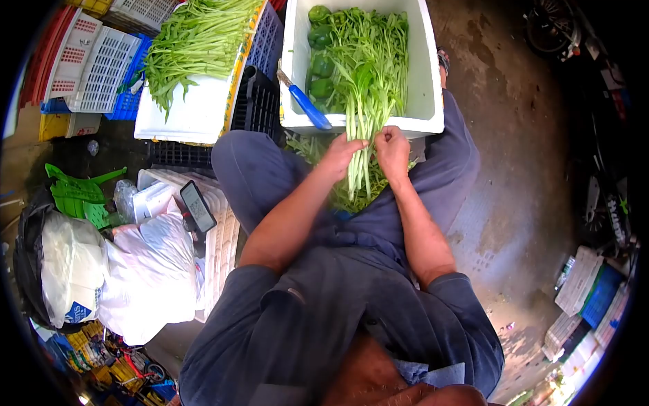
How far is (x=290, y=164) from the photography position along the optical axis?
49.7 centimetres

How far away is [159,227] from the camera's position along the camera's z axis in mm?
565

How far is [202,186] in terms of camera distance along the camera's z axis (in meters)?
0.68

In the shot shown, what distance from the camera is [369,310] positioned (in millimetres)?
228

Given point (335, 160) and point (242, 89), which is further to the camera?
point (242, 89)

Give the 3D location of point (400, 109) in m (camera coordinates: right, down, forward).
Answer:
(0.282, -0.343, 0.689)

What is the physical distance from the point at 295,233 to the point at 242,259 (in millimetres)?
109

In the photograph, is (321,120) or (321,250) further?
(321,120)

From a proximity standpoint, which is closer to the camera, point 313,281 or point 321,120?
point 313,281

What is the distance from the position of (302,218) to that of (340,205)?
0.35 m

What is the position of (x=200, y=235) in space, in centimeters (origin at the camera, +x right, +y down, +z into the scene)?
(-47.3, 13.0, 70.2)

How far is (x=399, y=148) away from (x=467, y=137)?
242mm

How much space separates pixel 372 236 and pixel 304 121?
0.33 m

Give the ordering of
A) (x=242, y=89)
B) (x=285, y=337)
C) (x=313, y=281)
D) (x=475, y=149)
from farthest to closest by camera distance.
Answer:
(x=242, y=89) > (x=475, y=149) > (x=313, y=281) > (x=285, y=337)

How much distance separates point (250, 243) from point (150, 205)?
0.56 m

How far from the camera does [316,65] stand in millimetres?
645

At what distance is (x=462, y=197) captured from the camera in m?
0.45

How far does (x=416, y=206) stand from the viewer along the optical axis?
405 millimetres

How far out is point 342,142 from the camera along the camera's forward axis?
1.504 feet

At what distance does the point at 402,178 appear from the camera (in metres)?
0.42

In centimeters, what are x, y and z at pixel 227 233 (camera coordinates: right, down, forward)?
(-39.1, 12.5, 78.3)

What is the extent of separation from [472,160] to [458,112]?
213mm

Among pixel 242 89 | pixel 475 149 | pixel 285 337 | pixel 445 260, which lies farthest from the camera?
pixel 242 89
